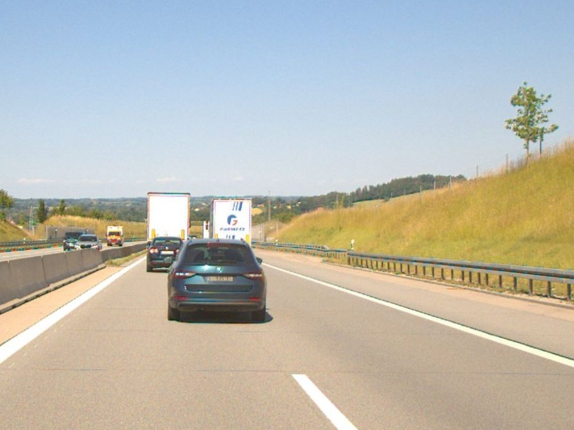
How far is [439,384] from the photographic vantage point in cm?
1129

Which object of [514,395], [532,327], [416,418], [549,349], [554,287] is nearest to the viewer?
[416,418]

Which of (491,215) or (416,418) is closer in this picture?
(416,418)

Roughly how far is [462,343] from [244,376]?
16.8ft

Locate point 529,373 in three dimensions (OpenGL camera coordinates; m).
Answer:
(2.80, -1.76, -12.35)

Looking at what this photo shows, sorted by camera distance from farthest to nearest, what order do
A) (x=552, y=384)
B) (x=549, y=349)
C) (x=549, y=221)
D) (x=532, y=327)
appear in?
(x=549, y=221), (x=532, y=327), (x=549, y=349), (x=552, y=384)

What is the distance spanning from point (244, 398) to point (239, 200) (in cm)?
5933

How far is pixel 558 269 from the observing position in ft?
103

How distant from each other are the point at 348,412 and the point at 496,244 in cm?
3303

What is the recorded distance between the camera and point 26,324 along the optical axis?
1794 cm

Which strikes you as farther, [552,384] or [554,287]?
[554,287]

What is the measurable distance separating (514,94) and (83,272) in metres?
28.2

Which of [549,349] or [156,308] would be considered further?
[156,308]

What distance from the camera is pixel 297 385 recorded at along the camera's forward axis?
1085 centimetres

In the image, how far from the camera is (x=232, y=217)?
69147 mm

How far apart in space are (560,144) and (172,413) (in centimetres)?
4793

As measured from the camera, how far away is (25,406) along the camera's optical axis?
30.4 feet

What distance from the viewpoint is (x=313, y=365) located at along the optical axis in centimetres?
1262

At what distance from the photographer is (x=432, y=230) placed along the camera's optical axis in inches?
2072

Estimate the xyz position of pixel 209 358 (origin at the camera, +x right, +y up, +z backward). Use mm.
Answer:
(-980, -1732, -13214)

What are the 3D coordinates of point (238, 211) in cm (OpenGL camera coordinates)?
(-320, 24, -6922)

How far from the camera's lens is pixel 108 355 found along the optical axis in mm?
13379

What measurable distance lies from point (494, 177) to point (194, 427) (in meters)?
52.5
